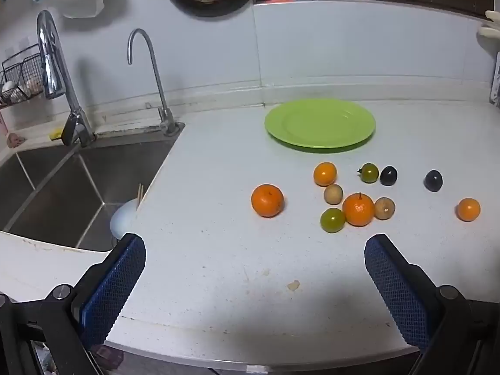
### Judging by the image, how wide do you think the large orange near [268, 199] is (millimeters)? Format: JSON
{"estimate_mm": 41}

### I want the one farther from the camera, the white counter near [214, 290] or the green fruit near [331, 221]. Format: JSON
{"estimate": "green fruit"}

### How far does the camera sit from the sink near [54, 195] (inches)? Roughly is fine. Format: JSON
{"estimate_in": 21}

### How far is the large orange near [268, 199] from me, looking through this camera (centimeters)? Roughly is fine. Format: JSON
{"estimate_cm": 32}

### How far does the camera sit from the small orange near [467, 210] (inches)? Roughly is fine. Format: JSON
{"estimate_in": 10}

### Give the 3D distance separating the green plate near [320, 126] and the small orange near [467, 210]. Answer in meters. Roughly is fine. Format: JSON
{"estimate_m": 0.32}

